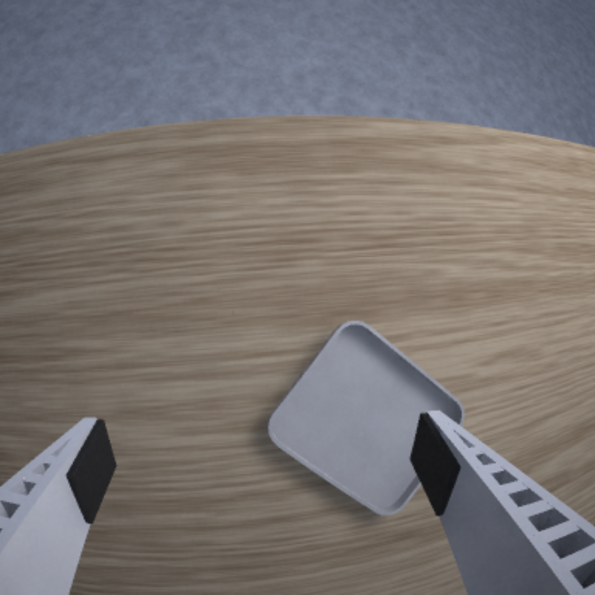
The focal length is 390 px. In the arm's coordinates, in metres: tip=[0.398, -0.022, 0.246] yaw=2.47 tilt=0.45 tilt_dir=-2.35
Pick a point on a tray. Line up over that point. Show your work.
Tray: pixel (360, 416)
Going straight down, the gripper lands at: (245, 375)
Gap right in the picture ~ 0.102 m
Gap up in the picture ~ -0.040 m
Picture right, in the arm's axes = (cos(yaw), sin(yaw)) = (cos(2.47), sin(2.47)) = (-0.783, 0.622)
Picture up, in the arm's axes = (-sin(yaw), cos(yaw)) = (-0.622, -0.783)
Move = gap right * picture right + gap up * picture up = 0.102 * (-0.783, 0.622) + (-0.040) * (-0.622, -0.783) = (-0.055, 0.095) m
New position = tip + move = (0.398, -0.022) + (-0.055, 0.095) = (0.343, 0.073) m
Length of the move = sqrt((-0.055)**2 + 0.095**2) = 0.110 m
Already lined up (within 0.02 m)? 0.110 >= 0.02, so no
